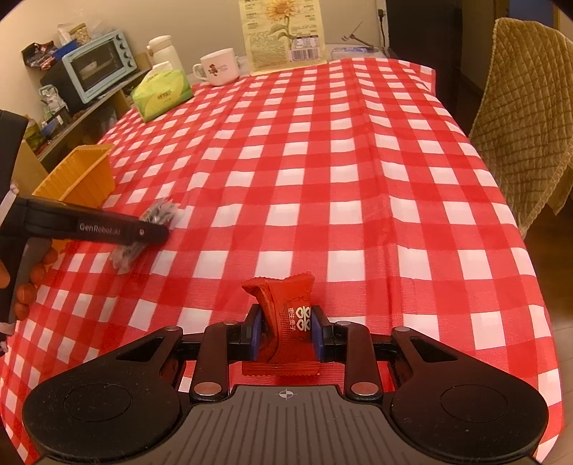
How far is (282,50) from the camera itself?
504mm

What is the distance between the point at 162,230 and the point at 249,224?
0.267 ft

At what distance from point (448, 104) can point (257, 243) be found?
1038 mm

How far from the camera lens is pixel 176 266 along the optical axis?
228 mm

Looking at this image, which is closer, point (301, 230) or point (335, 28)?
point (301, 230)

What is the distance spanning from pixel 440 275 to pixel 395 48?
0.94 metres

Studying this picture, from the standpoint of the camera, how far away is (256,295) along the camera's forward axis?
0.439 ft

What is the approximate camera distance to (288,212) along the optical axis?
24.2 centimetres

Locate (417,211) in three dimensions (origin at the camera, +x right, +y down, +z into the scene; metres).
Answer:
(0.116, -0.032, 0.214)

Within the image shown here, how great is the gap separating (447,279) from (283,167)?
0.20 metres

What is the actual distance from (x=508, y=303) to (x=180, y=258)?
0.28 meters

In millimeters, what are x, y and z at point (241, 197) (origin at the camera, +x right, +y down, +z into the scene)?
(-45, -51, 266)

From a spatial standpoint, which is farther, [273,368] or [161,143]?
[161,143]

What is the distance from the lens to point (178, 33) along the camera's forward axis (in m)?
0.97

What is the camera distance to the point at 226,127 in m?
0.37

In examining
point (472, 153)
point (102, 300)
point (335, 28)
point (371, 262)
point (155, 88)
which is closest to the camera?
point (371, 262)

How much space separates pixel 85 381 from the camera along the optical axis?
4.8cm

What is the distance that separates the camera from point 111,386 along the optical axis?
0.05 meters

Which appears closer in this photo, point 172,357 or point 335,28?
point 172,357

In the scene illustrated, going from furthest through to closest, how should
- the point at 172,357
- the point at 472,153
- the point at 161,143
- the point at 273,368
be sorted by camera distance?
the point at 161,143
the point at 472,153
the point at 273,368
the point at 172,357

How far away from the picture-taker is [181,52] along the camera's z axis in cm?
106.4

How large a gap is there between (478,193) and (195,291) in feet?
0.92

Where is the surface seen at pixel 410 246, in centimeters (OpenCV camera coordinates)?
(9.7, -0.1, 19.4)
